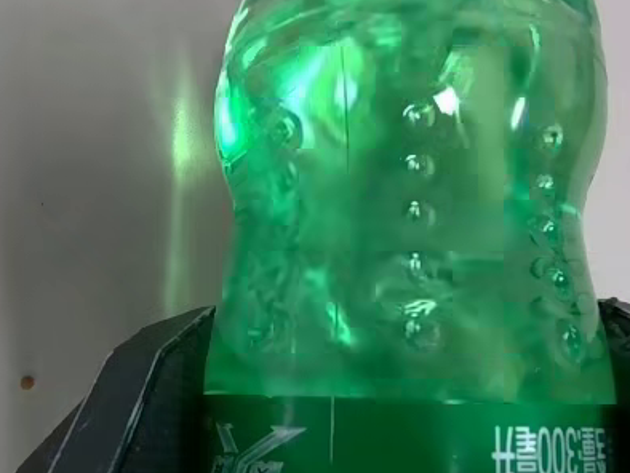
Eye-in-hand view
Checking: how far is the green bottle @ (405, 213) from my camera right now, in centimetres? Answer in a sentence. The green bottle @ (405, 213) sits 7.5 centimetres from the camera.
In this image, which is closer: the surface at (627, 363) or the surface at (7, 131)? Answer in a sentence. Between the surface at (627, 363) and the surface at (7, 131), the lens is nearest to the surface at (627, 363).
Please give distance of the surface at (627, 363) from the green bottle @ (405, 213). In centimetres, please. Answer in a sentence. From the surface at (627, 363) to the green bottle @ (405, 213) it is 3.4 centimetres.
From this vantage point, how far off is the surface at (445, 111), in centimetres? Answer in a sentence. The camera's distance to the surface at (445, 111) comes out to 7.7 centimetres.
